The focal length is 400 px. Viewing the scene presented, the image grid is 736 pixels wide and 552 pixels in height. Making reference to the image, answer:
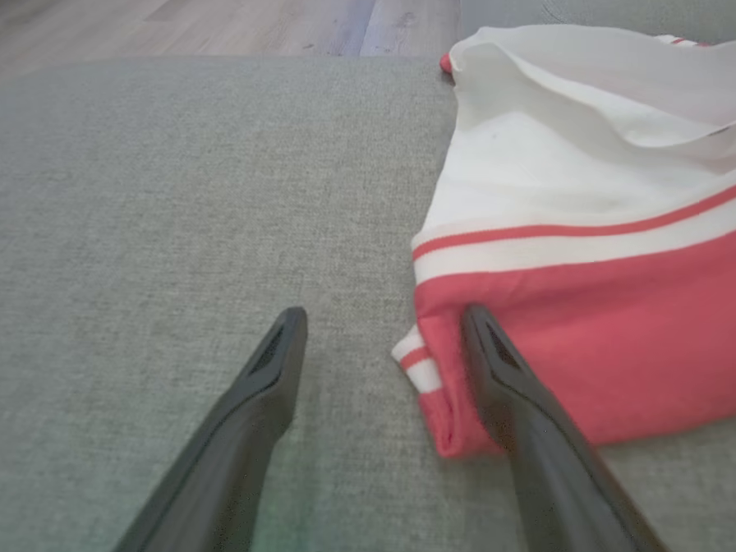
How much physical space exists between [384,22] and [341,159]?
1.317 meters

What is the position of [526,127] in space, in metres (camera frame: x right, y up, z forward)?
(0.058, 0.054, 0.145)

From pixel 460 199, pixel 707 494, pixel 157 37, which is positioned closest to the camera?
pixel 707 494

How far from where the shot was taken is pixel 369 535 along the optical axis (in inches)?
3.20

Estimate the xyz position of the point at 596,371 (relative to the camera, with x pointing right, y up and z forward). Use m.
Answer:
(0.056, -0.024, 0.095)

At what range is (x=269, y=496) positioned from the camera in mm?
87

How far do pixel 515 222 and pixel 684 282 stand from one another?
0.048 metres

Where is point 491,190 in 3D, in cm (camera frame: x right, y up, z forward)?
(4.1, 2.9, 13.3)

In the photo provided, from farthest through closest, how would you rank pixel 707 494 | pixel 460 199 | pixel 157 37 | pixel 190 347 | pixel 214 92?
1. pixel 157 37
2. pixel 214 92
3. pixel 460 199
4. pixel 190 347
5. pixel 707 494

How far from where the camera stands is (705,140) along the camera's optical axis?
0.121 metres

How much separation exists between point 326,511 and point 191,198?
0.392ft

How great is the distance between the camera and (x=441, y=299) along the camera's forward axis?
107mm

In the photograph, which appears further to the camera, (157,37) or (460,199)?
(157,37)

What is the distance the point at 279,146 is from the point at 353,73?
0.298 ft

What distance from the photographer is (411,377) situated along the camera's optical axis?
0.328ft

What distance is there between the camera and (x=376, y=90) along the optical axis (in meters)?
0.211

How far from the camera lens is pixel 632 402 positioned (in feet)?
0.299

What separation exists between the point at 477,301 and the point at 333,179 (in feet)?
0.259

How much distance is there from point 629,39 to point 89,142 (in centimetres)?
22.4

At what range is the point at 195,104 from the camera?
0.209m

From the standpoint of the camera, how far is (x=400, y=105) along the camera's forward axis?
19.8 cm

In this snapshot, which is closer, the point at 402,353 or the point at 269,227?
the point at 402,353

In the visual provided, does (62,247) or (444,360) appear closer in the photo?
(444,360)
